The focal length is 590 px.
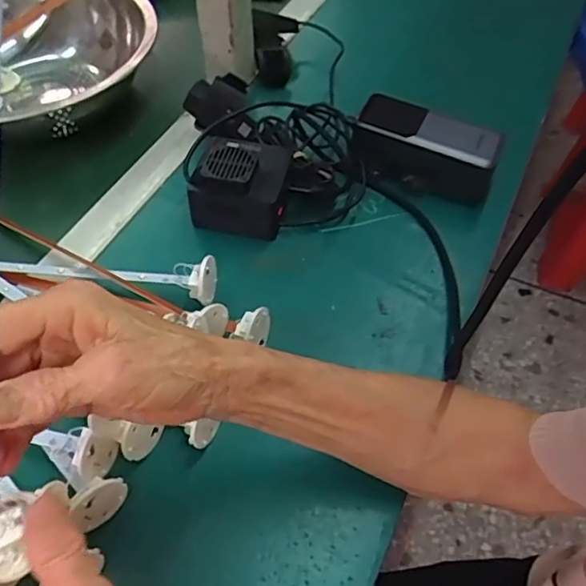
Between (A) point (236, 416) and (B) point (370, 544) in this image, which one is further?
(B) point (370, 544)

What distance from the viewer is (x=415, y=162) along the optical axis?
0.528m

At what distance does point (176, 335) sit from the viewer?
27.5cm

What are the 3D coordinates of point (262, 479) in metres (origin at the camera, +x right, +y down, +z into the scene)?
(-0.020, 0.122, 0.385)

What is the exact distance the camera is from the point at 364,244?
507mm

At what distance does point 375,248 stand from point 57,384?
0.315m

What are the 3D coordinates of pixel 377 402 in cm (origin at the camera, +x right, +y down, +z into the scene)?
(4.8, 6.2, 33.6)

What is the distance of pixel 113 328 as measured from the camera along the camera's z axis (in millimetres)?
263

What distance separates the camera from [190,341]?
0.278 m

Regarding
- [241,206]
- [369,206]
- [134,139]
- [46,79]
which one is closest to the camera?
[241,206]

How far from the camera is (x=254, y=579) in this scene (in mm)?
349

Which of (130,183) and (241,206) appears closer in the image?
(241,206)

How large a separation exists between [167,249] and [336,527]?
27.1cm

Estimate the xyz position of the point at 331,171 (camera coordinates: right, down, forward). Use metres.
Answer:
(0.036, -0.111, 0.538)

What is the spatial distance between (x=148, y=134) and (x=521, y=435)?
46.1cm

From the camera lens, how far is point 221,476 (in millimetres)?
383

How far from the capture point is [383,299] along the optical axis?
1.564 feet

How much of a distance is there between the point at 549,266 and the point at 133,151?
1.119m

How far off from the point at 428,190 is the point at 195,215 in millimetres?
213

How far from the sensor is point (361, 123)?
521 mm

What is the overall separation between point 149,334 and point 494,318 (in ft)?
4.015

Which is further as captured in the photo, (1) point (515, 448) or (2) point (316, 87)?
(2) point (316, 87)

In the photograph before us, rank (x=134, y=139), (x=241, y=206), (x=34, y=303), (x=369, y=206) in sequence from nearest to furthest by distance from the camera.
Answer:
(x=34, y=303)
(x=241, y=206)
(x=369, y=206)
(x=134, y=139)
